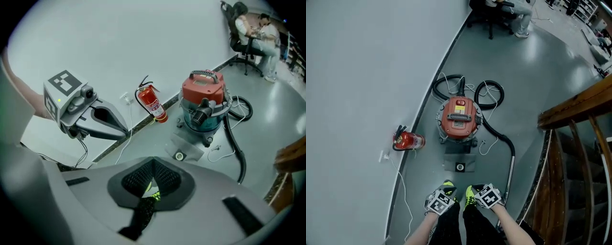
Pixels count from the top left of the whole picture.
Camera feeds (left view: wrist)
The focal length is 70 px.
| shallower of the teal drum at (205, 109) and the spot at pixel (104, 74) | teal drum at (205, 109) |
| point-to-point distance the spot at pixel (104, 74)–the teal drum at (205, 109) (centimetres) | 65.7 |
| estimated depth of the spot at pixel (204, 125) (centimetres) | 42.3 |
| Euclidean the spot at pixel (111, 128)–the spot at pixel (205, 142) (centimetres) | 60.6 |
